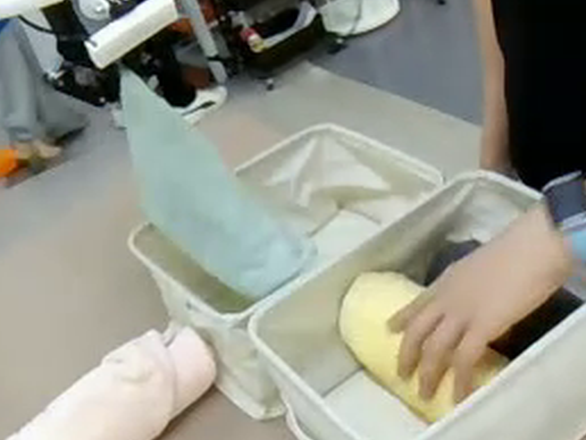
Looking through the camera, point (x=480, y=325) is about 0.606 m away.
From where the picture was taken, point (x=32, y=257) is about 1.158 m away.
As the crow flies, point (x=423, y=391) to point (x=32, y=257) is 0.717 m.
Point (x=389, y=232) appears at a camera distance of 0.756 m.
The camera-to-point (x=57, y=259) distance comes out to 1.131 m.
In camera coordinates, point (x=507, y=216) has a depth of 0.767 m.
